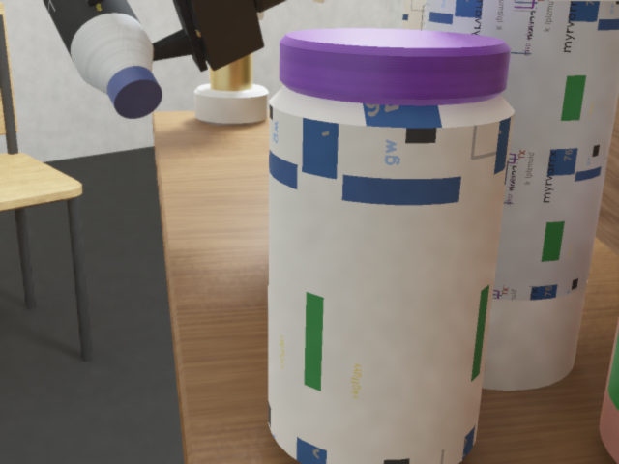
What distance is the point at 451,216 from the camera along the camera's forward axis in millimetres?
203

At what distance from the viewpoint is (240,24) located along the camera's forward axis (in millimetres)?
487

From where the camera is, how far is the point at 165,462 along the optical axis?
1477mm

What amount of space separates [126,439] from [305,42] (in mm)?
1483

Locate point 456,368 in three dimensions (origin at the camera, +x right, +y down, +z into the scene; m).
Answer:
(0.045, 0.042, 0.224)

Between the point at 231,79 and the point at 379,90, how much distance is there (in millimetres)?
602

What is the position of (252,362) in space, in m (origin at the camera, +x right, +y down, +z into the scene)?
(-0.024, 0.056, 0.311)

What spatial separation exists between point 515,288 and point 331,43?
0.13m

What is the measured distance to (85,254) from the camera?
2.53 metres

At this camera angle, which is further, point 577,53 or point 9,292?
point 9,292

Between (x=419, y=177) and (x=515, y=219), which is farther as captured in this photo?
(x=515, y=219)

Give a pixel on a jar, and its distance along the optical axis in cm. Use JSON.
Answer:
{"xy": [383, 241], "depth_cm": 20.2}

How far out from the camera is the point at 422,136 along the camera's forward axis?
0.632 ft

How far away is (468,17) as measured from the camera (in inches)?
10.10

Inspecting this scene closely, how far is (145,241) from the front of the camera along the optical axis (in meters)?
2.67

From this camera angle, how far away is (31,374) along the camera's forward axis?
178.2 centimetres

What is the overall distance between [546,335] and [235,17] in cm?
30.1

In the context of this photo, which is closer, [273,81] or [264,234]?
[264,234]
